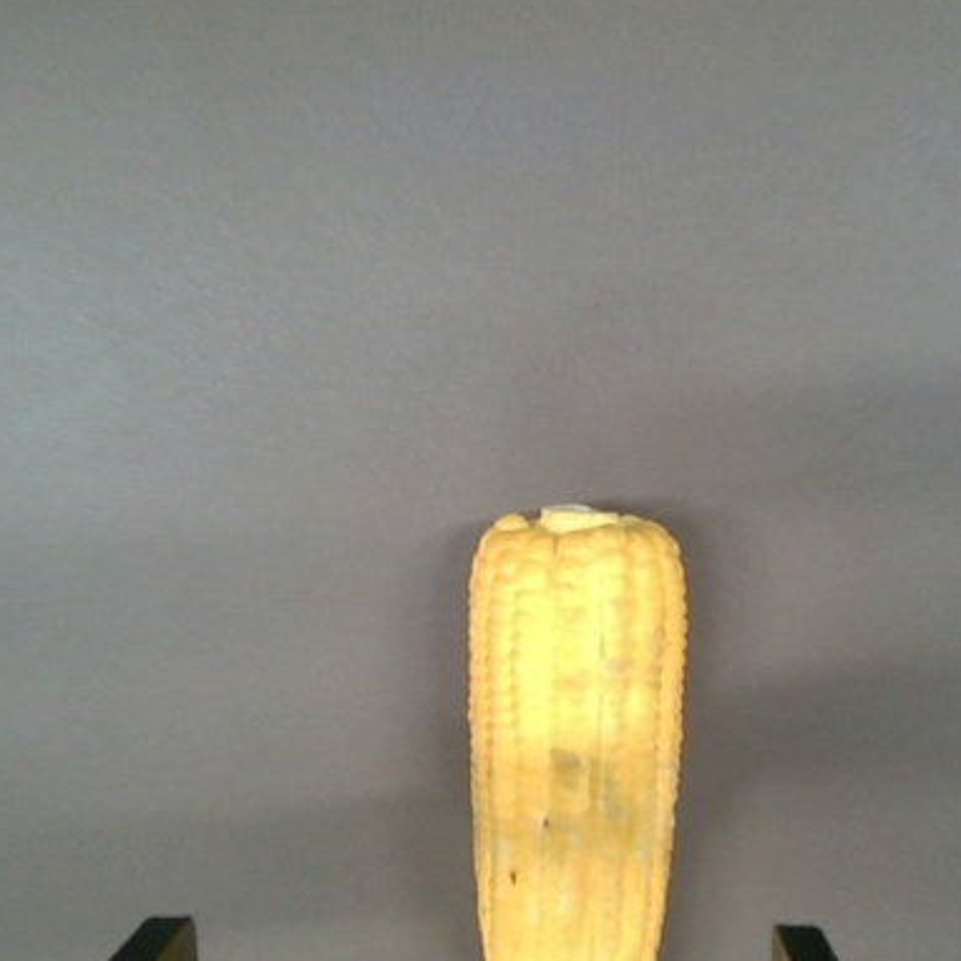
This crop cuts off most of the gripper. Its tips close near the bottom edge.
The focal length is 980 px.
Operator: From the tips of the fingers, how far forward along the approach axis is the corn @ [577, 627] in inches? Just the number.
Robot: 2.2
Operator: For the tool to point directly at the corn @ [577, 627], does it move up or down in the camera picture?
Robot: up
Operator: left or right for the corn @ [577, 627]
Robot: right
